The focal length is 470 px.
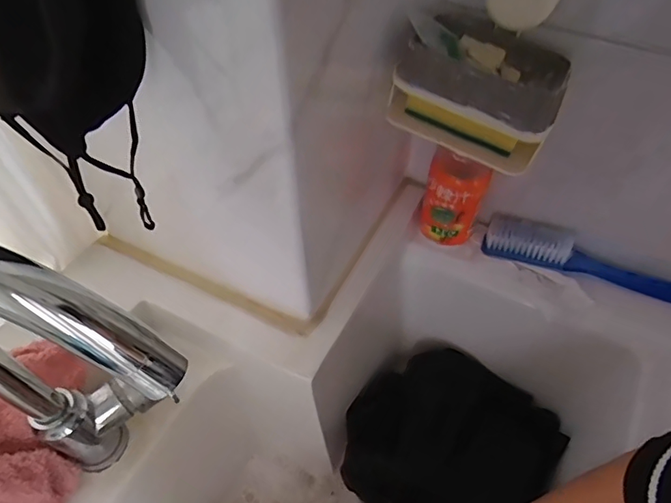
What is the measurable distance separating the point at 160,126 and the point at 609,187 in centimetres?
41.7

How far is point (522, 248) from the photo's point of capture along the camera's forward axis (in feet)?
1.693

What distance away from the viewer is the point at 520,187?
20.24 inches

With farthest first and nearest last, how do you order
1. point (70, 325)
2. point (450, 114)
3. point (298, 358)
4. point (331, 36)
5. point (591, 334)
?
point (591, 334), point (298, 358), point (450, 114), point (331, 36), point (70, 325)

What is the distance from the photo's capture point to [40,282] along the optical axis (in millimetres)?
174

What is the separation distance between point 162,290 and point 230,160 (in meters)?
0.216

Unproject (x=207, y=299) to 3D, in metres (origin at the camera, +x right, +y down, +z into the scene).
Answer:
(-0.129, 0.048, 0.480)

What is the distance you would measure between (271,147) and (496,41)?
8.95 inches

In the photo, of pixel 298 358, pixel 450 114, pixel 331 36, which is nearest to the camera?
pixel 331 36

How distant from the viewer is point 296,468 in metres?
0.569

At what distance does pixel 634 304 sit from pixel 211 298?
445 millimetres

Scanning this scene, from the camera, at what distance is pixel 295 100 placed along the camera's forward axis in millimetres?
277

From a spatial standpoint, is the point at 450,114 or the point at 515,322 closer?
the point at 450,114

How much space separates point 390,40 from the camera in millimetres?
387

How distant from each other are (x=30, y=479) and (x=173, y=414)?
122 mm

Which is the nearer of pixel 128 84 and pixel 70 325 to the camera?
pixel 70 325

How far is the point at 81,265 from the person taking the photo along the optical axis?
522 millimetres

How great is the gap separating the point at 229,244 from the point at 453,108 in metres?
0.218

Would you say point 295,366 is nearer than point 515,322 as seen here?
Yes

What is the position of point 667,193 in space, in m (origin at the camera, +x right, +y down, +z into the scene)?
(0.316, -0.055, 0.445)

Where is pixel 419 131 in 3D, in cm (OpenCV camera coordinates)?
(7.4, -10.5, 42.0)

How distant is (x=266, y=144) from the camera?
301mm

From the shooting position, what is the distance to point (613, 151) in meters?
0.441
